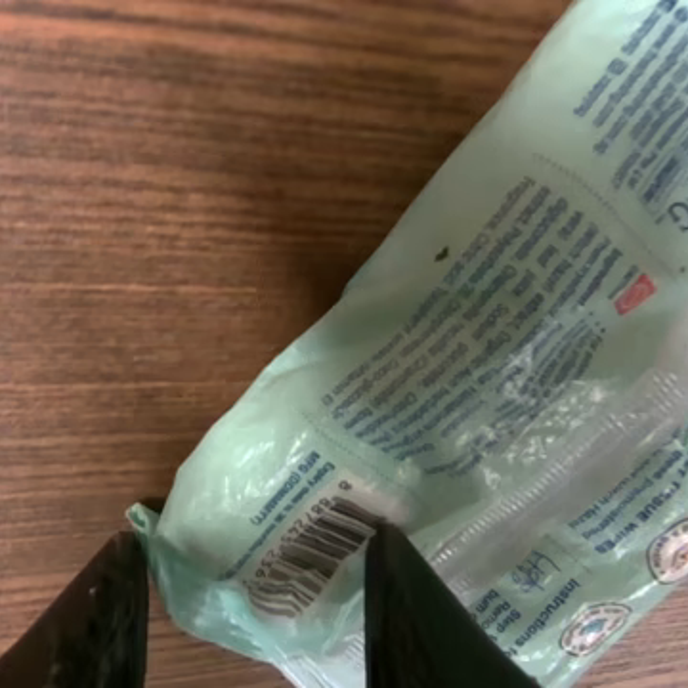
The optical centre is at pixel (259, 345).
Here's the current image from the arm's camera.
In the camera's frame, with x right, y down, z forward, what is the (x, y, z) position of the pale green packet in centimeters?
4.5, 0.4, 8.6
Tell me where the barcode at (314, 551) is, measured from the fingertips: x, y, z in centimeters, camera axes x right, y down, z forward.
0.9, -0.4, -0.7
